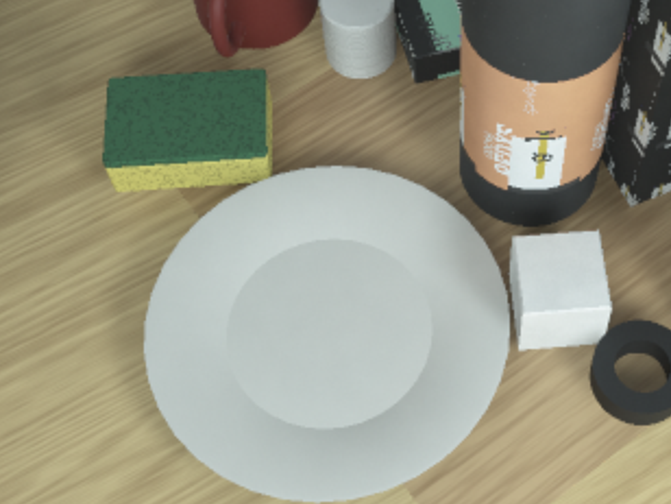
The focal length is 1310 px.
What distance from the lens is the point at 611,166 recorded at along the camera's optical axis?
2.641 ft

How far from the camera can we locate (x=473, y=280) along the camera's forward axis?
771 millimetres

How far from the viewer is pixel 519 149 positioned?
723mm

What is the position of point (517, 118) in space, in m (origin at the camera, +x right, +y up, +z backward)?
(0.098, 0.071, -0.697)

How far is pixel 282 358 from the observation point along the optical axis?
2.517 feet

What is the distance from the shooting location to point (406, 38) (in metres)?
0.841

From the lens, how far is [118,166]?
80.4cm

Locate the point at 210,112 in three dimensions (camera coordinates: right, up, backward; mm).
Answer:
(-77, 86, -813)

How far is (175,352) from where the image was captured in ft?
2.511

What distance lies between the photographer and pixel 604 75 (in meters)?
0.676

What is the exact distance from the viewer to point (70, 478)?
2.458 ft
